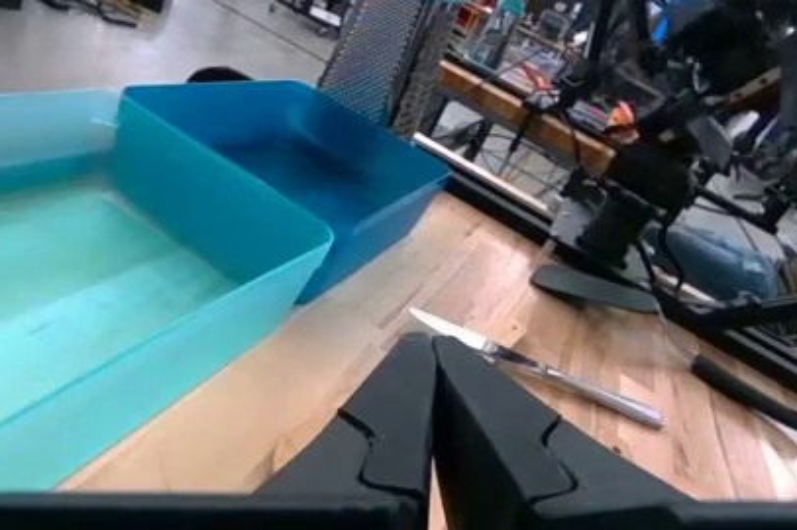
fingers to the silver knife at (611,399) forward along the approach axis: 28.0 centimetres
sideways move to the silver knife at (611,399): right: 15.2 centimetres
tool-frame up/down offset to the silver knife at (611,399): down: 17.9 centimetres
